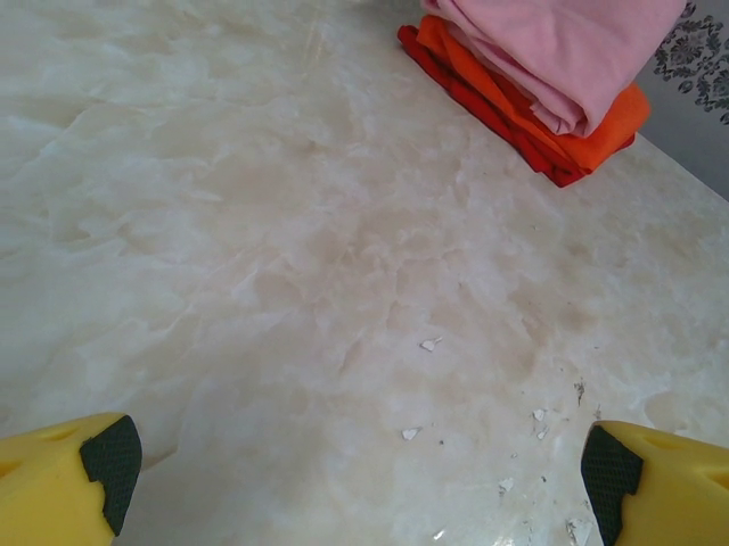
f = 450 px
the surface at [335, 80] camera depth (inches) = 14.0
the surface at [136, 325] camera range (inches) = 7.8
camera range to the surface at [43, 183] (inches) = 8.6
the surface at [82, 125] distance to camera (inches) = 9.7
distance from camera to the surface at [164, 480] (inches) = 6.7
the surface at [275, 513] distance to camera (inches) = 6.9
